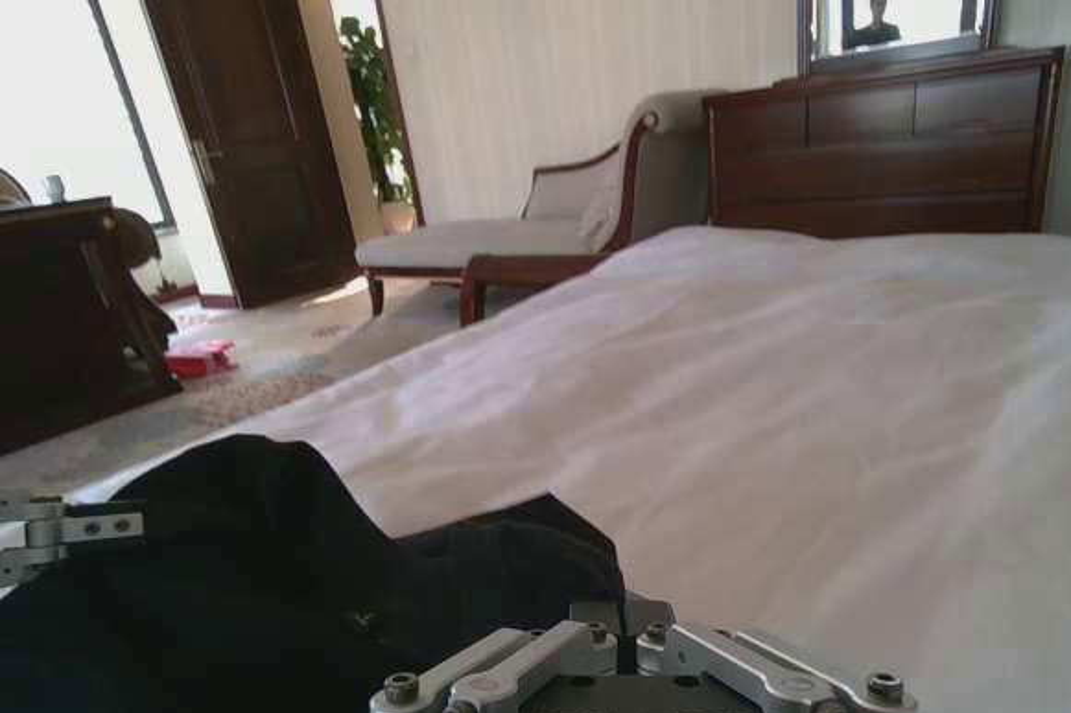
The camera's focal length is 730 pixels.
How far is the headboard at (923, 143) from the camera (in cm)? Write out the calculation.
Actual size ≈ 109.1 cm
Endpoints: (710, 150), (1051, 139)
Apparent size = sqrt((1051 - 710)^2 + (150 - 139)^2) = 341 px
Distance = focal length * actual size / apparent size = 730 * 109.1 / 341 = 233.6 cm
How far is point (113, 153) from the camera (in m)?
4.38
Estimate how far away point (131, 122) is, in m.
4.43
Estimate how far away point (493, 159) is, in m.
3.84
